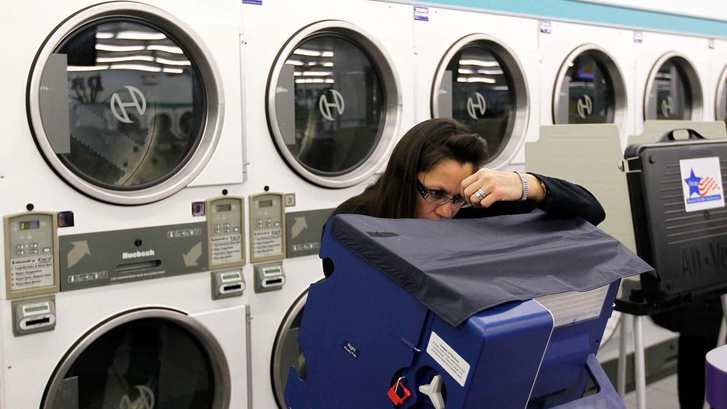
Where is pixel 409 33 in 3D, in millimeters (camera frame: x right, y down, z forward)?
(219, -820, 2986)

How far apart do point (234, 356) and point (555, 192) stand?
164 centimetres

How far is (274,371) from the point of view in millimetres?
2705

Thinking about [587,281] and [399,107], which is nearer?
[587,281]

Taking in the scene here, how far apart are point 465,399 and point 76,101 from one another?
6.21 ft

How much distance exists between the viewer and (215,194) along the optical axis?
98.3 inches

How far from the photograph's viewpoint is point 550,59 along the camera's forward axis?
360 centimetres

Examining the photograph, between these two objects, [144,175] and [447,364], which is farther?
[144,175]

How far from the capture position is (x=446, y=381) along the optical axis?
893 millimetres

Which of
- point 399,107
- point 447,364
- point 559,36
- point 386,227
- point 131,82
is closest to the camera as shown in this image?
point 447,364

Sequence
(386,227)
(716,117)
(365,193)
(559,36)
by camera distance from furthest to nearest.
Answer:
(716,117), (559,36), (365,193), (386,227)

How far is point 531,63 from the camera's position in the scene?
11.5 feet

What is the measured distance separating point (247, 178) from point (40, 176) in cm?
77

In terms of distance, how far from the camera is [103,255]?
2.25 meters

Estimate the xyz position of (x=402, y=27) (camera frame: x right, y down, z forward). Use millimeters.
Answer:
(187, -842, 2963)

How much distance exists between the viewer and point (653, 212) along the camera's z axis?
2.23 m

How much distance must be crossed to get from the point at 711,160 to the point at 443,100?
4.18 ft

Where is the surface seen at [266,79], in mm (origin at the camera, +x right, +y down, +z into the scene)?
(-400, -519, 2582)

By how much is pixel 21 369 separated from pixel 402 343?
5.76 feet

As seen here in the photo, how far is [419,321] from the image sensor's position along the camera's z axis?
93 centimetres

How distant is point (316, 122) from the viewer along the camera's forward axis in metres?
2.87

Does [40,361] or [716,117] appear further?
[716,117]

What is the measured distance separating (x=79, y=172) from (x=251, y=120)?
2.27 ft
